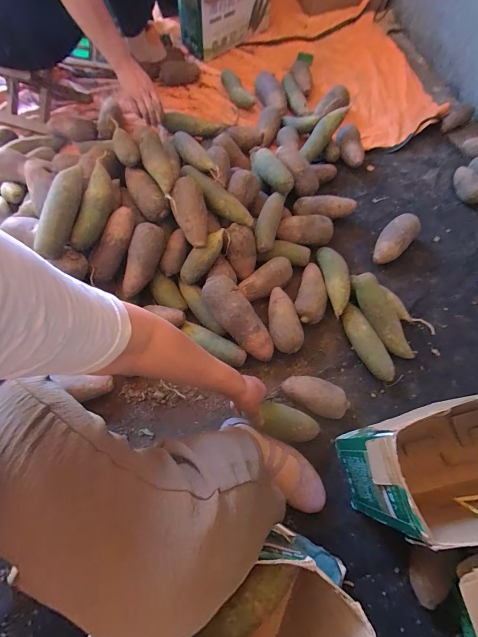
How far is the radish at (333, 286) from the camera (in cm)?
78.2
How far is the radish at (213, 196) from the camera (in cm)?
74.7
